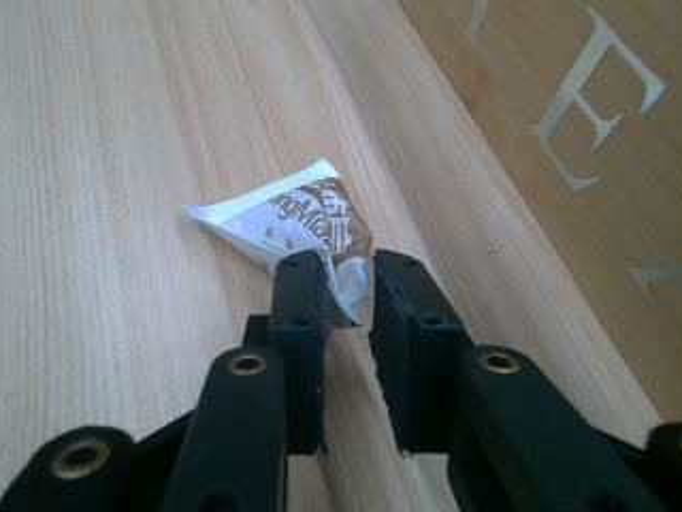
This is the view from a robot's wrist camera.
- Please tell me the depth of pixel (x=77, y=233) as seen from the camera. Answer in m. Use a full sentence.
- The depth of pixel (x=77, y=233) is 0.131 metres.
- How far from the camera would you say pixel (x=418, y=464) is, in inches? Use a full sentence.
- In camera coordinates, pixel (x=418, y=464) has a depth of 4.3 inches.
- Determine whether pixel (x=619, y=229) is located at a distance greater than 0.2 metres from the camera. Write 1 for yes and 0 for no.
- 0
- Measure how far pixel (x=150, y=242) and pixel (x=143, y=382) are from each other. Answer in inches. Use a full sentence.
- The 3D distance between pixel (x=150, y=242) and pixel (x=143, y=382) comes to 1.6 inches.
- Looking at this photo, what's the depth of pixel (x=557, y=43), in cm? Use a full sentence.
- The camera sees pixel (x=557, y=43) at a depth of 12.0 centimetres.
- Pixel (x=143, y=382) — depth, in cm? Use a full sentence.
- Looking through the camera, pixel (x=143, y=382) is about 11.3 centimetres away.
